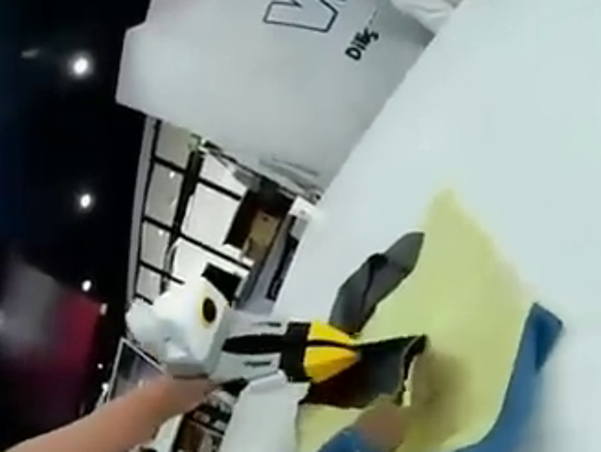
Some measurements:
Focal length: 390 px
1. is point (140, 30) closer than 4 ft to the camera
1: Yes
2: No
2
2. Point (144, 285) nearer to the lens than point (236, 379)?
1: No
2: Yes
1
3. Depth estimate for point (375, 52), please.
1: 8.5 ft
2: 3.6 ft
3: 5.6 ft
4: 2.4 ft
1
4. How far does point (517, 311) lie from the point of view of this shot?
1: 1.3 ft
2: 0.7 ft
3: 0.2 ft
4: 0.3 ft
2
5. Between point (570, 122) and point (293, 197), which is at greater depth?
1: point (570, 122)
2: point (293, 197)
2
